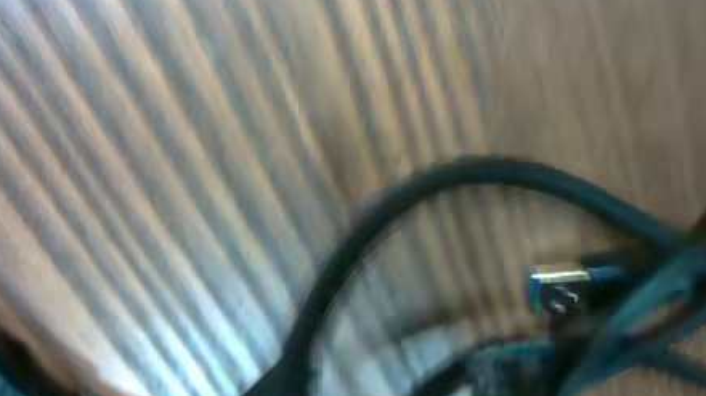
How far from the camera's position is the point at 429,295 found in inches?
4.87

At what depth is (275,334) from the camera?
0.410 ft

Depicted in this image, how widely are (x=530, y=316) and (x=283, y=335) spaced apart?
61 millimetres

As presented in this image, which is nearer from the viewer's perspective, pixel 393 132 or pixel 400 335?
pixel 393 132

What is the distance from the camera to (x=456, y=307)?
12.5cm

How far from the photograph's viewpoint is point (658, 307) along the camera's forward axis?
0.120 m

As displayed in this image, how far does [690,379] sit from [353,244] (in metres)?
0.102

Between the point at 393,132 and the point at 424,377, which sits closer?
the point at 393,132

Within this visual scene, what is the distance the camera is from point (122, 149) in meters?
0.106

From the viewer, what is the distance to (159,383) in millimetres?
129

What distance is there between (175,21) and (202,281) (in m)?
0.055

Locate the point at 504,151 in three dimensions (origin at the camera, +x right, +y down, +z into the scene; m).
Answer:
(0.033, -0.010, 0.111)

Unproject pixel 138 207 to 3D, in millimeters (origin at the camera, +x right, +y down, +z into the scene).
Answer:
(-44, 2, 111)

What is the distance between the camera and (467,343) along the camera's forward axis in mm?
130

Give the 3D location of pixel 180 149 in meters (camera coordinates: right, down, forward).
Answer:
(-0.034, -0.010, 0.107)

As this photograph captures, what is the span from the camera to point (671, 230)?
0.119m

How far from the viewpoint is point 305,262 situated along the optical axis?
0.387ft

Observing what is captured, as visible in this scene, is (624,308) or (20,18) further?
(624,308)

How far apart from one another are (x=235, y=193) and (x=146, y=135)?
0.020m

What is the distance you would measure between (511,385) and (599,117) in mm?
63

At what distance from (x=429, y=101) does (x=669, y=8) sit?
5.3 centimetres
